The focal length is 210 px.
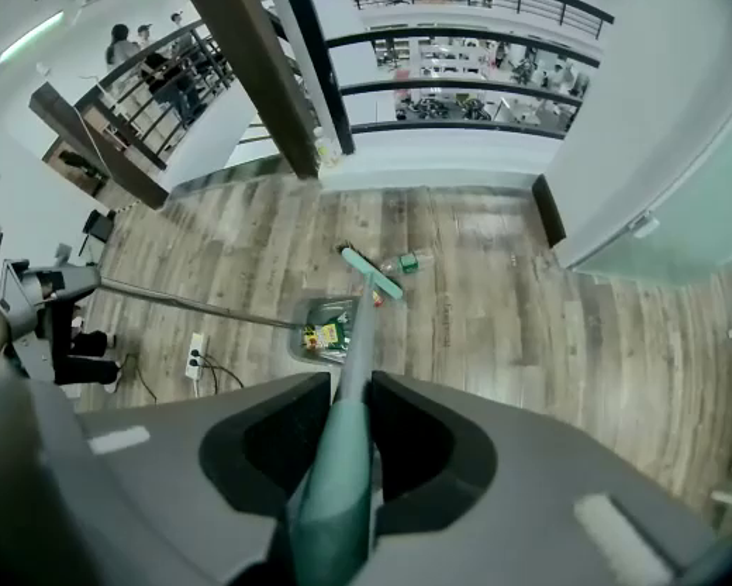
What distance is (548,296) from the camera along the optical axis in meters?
0.699

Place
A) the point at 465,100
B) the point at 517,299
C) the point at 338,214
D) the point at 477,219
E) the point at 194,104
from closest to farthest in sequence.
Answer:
the point at 517,299 → the point at 477,219 → the point at 338,214 → the point at 194,104 → the point at 465,100

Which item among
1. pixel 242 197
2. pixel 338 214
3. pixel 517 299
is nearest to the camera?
pixel 517 299

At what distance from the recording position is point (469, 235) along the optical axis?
809 millimetres

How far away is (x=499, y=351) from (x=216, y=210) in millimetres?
1624

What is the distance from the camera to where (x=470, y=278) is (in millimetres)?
767

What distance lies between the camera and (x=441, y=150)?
82.4cm

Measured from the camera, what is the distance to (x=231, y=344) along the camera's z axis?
0.831m

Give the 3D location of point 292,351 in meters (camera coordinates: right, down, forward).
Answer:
(-0.283, 0.230, 0.789)

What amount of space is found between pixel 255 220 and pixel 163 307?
769mm

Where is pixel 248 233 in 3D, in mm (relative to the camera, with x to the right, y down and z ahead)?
(-612, -305, 985)

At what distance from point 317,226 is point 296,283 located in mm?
286

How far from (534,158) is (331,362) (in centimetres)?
126.8

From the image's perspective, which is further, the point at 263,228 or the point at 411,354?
the point at 263,228

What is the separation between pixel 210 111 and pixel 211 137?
38.3 centimetres

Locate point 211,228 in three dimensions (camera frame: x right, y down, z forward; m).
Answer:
(-0.916, -0.366, 1.048)

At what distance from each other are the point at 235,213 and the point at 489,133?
4.694 ft

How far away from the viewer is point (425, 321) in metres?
0.752

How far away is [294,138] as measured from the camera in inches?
30.03

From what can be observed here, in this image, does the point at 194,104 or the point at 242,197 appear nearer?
the point at 242,197

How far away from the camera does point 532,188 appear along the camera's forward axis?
80.9 centimetres

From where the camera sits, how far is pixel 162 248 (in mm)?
1096

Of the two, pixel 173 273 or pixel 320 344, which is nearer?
pixel 320 344
